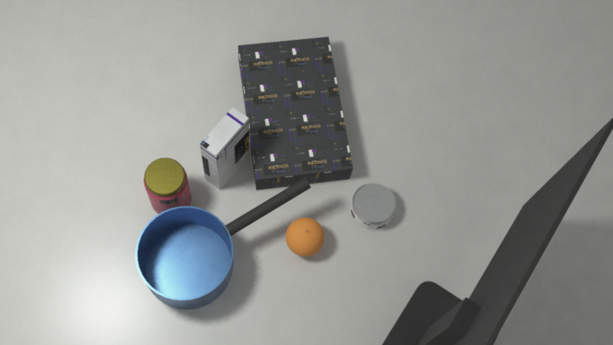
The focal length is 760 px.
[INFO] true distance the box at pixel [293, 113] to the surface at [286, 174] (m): 0.13
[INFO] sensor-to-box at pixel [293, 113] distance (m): 1.49
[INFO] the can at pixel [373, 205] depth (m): 1.46
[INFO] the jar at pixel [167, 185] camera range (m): 1.35
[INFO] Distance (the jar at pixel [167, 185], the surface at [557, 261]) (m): 0.76
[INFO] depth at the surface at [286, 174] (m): 1.44
